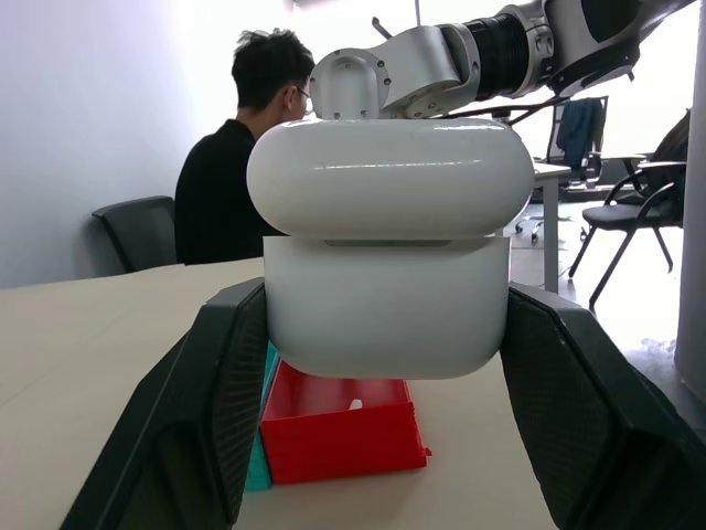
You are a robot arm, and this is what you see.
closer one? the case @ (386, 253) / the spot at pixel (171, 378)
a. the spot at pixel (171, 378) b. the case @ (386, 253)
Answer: a.
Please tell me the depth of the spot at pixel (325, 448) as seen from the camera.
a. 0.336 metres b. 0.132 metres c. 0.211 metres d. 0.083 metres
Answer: c.
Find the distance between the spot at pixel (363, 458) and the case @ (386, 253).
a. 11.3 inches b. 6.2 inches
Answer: b.
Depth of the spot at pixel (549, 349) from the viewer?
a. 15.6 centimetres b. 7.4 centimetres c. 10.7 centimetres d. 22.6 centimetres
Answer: b.
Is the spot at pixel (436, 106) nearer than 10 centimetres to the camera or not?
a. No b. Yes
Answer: a.
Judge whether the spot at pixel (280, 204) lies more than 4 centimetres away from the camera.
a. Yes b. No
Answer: a.
